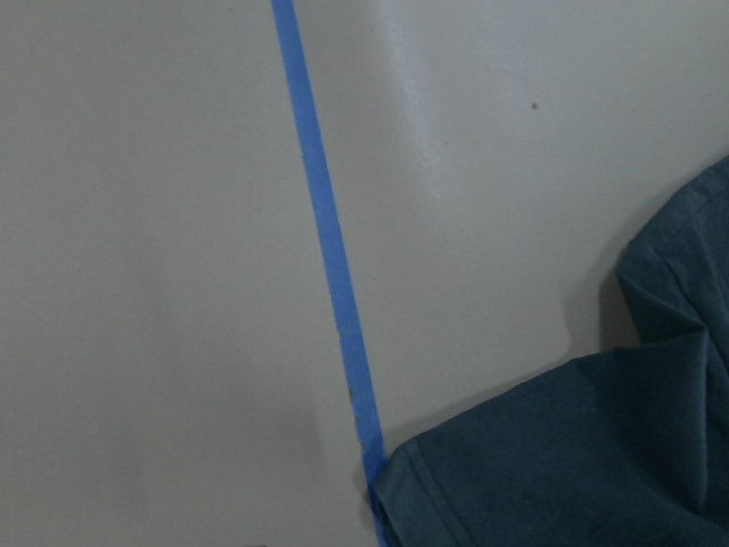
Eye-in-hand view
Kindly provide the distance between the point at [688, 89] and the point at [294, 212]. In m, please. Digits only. 0.247
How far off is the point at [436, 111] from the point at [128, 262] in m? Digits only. 0.155
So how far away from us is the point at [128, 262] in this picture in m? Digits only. 0.201
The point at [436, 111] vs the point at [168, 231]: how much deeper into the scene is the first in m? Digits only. 0.047
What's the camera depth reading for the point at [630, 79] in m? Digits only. 0.296
